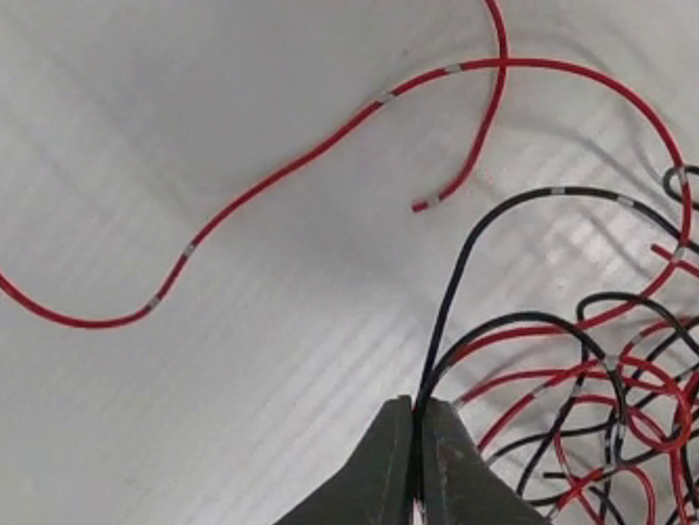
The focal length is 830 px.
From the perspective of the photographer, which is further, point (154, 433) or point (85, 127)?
point (154, 433)

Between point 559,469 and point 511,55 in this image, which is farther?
point 559,469

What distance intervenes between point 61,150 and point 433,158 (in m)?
0.08

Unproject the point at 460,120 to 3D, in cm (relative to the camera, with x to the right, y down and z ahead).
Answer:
(2.3, -2.9, 17.1)

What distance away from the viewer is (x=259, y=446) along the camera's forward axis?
20.0 cm

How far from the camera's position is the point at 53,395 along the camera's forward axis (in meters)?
0.20

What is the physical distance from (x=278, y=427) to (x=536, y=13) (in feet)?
0.36

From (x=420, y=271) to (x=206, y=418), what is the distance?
64 millimetres

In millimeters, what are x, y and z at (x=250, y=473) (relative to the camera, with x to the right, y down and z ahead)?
(-25, 53, 203)

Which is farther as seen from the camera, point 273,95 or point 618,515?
point 618,515

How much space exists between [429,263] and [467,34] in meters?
0.05

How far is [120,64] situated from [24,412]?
0.09 metres

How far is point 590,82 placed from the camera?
0.547 ft

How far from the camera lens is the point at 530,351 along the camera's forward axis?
18.4 centimetres

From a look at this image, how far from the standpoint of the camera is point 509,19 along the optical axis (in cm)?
16.4

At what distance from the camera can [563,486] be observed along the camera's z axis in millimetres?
195

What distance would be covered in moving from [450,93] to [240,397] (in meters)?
0.09

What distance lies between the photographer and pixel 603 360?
0.18 metres

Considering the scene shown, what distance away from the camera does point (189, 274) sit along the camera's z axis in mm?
187

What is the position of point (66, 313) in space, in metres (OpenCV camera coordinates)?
(-0.066, 0.012, 0.192)

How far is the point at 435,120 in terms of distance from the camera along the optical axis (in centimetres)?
17.2
